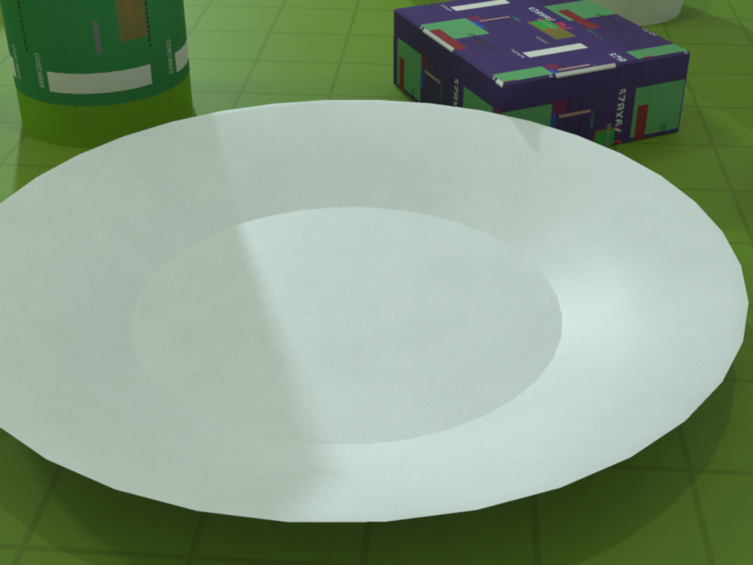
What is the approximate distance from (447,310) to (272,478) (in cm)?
8.4

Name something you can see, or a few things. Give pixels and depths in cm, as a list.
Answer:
- plate [356, 310]: 28.5 cm

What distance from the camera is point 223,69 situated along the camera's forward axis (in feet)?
1.44

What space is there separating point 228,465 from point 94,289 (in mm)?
84

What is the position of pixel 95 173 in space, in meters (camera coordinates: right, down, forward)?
(-0.080, -0.031, 0.319)

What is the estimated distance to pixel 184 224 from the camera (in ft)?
1.04

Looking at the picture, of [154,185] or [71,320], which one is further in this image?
[154,185]

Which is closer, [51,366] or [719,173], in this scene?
[51,366]

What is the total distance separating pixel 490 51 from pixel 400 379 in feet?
0.50

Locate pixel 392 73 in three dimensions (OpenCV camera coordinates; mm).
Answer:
(6, -81, 435)

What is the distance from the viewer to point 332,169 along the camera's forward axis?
13.41 inches

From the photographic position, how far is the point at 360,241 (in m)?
0.32

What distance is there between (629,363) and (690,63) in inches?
9.00

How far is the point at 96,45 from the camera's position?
359 millimetres

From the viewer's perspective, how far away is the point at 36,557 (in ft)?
0.71

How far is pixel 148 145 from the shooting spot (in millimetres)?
333

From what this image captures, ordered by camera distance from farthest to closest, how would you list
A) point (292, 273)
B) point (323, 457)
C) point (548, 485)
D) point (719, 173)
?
point (719, 173)
point (292, 273)
point (323, 457)
point (548, 485)

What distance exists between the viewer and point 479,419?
0.809ft
